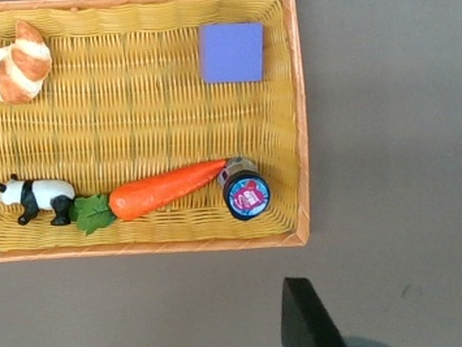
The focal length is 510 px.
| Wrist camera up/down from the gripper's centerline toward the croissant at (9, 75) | up |
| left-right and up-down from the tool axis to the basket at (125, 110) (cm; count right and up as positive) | -4, +3 |
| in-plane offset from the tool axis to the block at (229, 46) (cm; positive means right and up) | +8, +10 |
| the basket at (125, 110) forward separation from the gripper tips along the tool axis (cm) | 44 |
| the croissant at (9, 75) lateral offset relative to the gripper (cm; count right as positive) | -16 |
